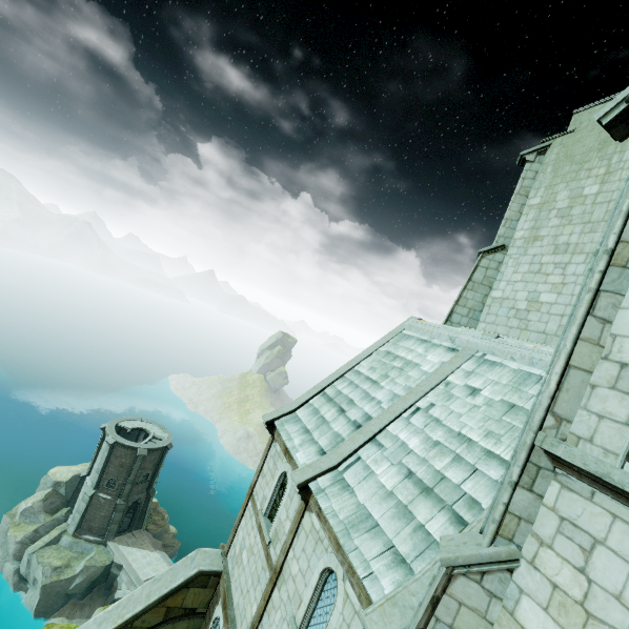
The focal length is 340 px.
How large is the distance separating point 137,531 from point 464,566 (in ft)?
141

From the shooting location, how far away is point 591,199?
11272 millimetres

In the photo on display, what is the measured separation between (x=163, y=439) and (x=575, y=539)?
4077cm

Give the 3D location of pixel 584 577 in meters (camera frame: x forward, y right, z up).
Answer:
(3.70, 3.05, -2.99)

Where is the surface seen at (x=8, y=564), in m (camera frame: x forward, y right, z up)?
(31.58, -29.05, -23.86)

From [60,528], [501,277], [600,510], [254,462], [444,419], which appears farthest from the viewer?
[254,462]

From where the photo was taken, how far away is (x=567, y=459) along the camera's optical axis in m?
4.07

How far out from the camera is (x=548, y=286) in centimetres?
1147

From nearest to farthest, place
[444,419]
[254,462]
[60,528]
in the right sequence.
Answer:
1. [444,419]
2. [60,528]
3. [254,462]

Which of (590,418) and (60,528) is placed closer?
(590,418)

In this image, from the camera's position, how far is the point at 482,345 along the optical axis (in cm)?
1052

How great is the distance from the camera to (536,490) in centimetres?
435

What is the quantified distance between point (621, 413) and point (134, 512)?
44357 millimetres

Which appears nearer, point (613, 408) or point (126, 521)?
point (613, 408)

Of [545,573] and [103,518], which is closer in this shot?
[545,573]

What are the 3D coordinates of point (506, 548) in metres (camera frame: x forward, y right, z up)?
(4.33, 2.53, -3.09)

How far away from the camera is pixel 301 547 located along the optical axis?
8.87m

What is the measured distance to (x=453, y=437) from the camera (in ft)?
26.9

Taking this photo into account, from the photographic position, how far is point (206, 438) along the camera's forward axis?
7840 centimetres

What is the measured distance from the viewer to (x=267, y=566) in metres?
10.00

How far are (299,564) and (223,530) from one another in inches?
2334

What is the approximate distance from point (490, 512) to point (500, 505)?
0.49 metres

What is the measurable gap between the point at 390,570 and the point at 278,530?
5.13 m
